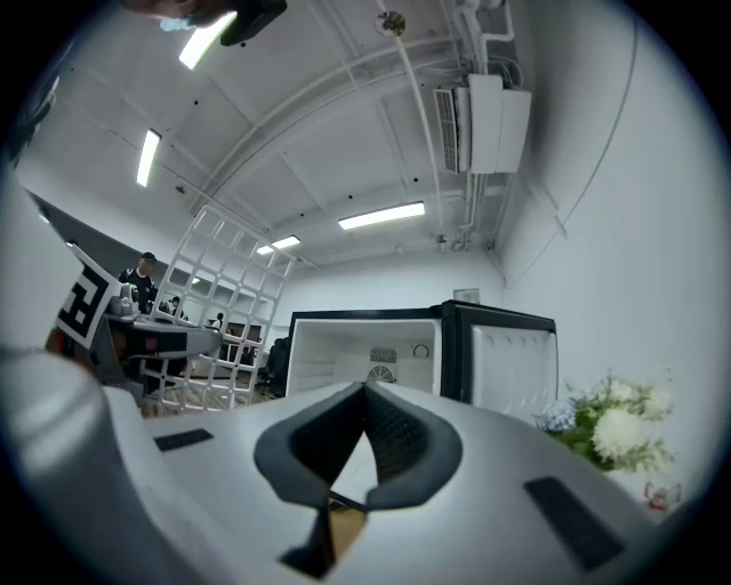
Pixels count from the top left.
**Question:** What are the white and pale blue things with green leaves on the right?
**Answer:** They are flowers.

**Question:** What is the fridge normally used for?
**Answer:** It is normally used for keeping food and drinks cold.

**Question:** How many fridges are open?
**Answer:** Just one.

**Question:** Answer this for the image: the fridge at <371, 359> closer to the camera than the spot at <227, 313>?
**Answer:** no

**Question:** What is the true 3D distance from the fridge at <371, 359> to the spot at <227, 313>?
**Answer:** 0.5 metres

